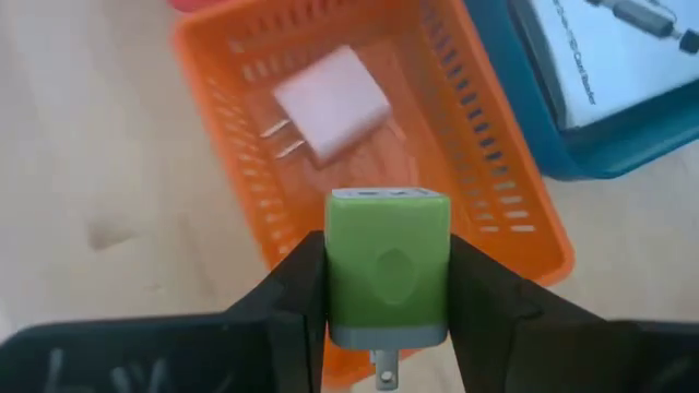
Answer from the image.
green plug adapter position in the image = 389,268
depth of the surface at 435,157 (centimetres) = 20
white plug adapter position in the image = 332,100
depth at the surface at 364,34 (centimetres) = 19
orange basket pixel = 502,187
